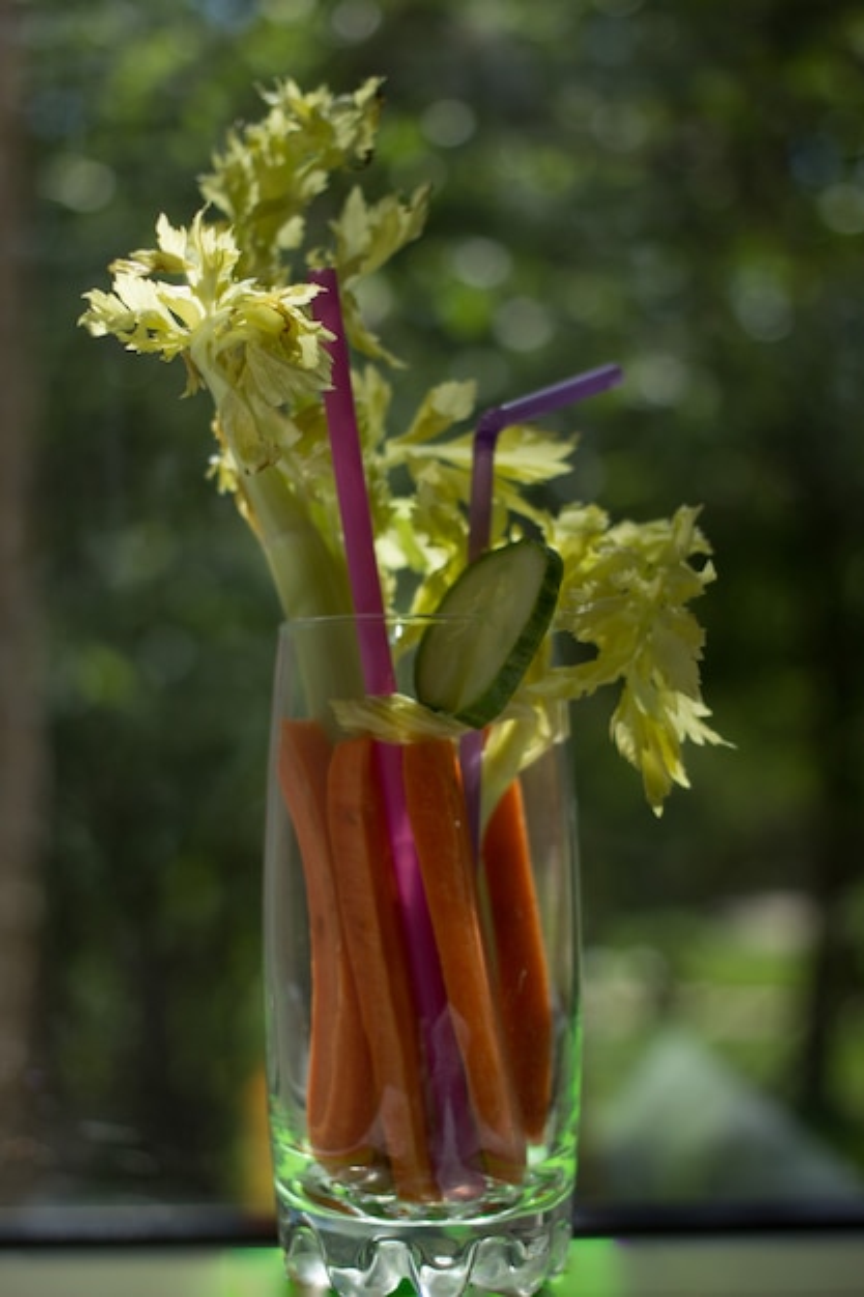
How long is the carrot stick at (x=378, y=962) from one end to the other? I need it in cm. Answer: 10.0 cm
How long is the purple straw at (x=390, y=755) from one end to the other? I need it in cm. Answer: 20.2 cm
For my lab report, what is the width of the carrot stick at (x=378, y=962)? I need it in cm. Answer: 1.2 cm
Determine whether the pale green celery leaf at (x=637, y=637) is narrower than 2 cm. Answer: no
